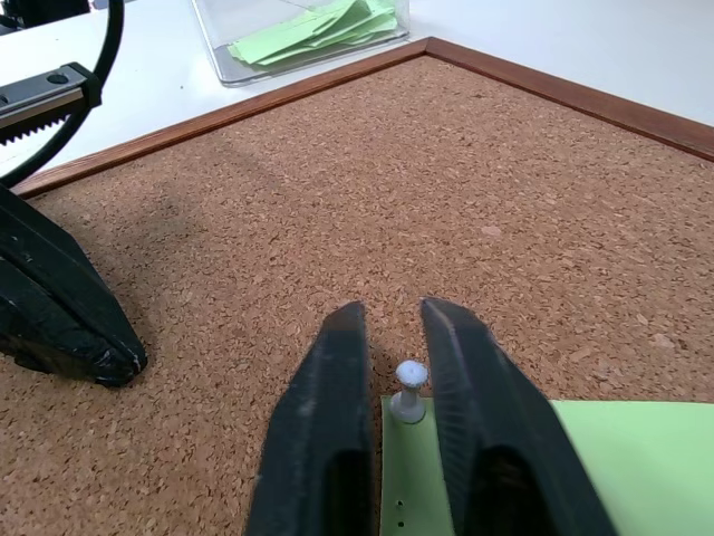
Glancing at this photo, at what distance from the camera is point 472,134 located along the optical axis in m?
0.180

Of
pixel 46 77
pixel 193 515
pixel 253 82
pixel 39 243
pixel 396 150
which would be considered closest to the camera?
pixel 193 515

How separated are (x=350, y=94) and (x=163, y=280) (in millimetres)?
138

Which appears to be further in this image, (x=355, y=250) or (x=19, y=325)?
(x=355, y=250)

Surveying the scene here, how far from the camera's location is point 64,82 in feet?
0.448

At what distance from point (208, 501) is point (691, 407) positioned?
102mm

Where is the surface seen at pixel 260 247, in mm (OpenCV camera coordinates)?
(-30, -7, 145)

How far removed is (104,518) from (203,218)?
10.1 cm

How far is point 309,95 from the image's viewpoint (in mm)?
230

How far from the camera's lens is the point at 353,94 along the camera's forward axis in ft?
0.732

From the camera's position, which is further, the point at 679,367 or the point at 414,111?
the point at 414,111

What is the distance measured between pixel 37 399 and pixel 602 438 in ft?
0.441

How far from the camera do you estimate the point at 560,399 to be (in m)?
0.096

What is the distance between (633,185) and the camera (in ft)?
0.473

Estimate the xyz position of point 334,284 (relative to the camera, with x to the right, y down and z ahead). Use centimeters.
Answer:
(-0.5, 0.5, 12.9)

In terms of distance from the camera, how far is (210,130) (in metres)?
0.216

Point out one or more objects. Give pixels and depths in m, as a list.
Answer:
- white pushpin (408,385): 0.085 m

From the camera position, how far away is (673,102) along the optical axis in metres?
0.199
